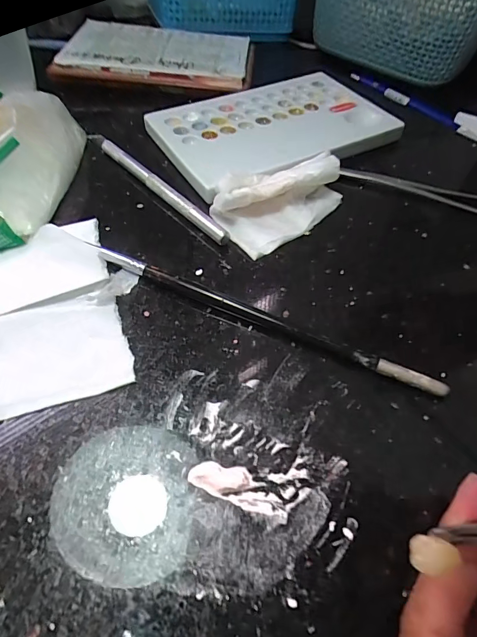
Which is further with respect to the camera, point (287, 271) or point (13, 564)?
point (287, 271)

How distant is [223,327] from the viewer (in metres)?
0.176

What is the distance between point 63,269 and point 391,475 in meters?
0.165

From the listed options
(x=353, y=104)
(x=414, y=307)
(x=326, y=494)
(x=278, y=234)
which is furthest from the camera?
(x=353, y=104)

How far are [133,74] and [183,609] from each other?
13.29 inches

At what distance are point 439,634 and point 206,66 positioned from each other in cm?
35.7

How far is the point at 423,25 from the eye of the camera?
335 millimetres

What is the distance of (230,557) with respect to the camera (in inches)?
4.88

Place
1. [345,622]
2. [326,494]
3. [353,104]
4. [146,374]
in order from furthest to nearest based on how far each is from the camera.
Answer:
[353,104], [146,374], [326,494], [345,622]

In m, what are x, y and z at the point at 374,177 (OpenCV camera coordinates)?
(0.083, -0.086, 0.241)

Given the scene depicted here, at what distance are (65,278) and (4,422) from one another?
6.9cm

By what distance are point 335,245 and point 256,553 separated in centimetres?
14.8

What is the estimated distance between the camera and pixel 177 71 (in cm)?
30.2

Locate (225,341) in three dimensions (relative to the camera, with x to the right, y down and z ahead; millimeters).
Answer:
(-6, 10, 172)

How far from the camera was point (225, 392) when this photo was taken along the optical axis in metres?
0.158

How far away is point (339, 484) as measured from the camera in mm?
138

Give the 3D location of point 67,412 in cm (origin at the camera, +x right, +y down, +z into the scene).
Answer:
(-6.5, 3.6, 15.0)

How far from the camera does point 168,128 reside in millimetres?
259

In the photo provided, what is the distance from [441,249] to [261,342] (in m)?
0.115

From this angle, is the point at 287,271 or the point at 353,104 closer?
the point at 287,271

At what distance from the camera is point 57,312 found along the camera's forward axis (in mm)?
175

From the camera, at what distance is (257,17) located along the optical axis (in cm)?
37.5
